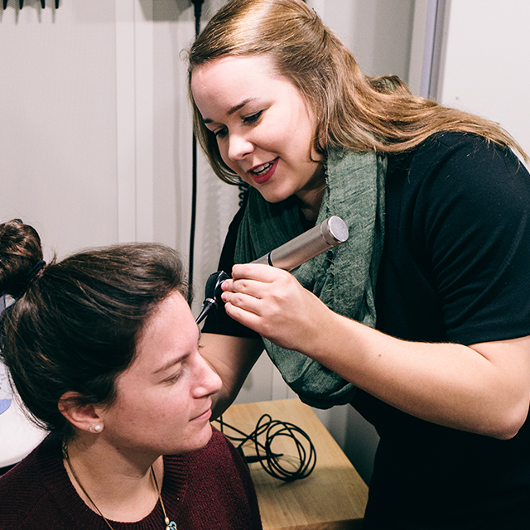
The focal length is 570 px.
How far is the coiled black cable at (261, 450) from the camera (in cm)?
145.9
